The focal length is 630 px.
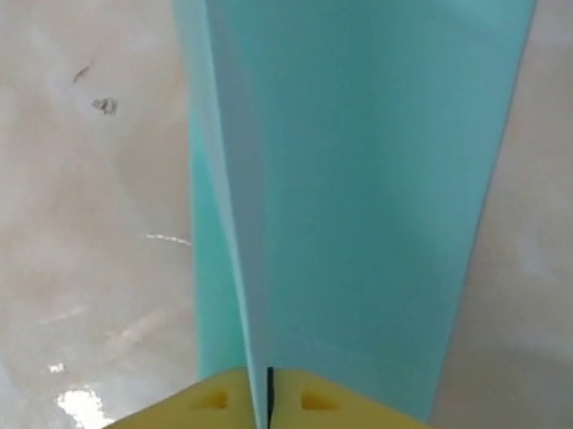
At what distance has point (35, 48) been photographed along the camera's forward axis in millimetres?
134

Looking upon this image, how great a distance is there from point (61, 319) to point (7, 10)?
0.072 meters

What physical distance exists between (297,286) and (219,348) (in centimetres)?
1.8

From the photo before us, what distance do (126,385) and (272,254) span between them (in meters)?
0.036

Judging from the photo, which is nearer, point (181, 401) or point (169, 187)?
point (181, 401)

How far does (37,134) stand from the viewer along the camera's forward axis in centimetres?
13.0

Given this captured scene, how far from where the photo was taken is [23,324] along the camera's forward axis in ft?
0.402

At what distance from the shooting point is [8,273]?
0.411ft

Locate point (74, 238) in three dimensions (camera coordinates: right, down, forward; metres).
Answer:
(-0.042, 0.005, 0.123)

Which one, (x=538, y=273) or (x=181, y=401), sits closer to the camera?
(x=181, y=401)

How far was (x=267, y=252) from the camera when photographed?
0.116m

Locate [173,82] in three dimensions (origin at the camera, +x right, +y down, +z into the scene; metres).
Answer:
(-0.023, -0.027, 0.125)

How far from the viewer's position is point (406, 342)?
10.7 centimetres

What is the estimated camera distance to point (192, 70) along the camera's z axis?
4.85 inches

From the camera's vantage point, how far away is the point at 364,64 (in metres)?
0.117

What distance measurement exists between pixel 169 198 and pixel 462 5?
65 millimetres

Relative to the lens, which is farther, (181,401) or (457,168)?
(457,168)

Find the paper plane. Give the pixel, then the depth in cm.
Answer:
(367,96), 11.5 cm
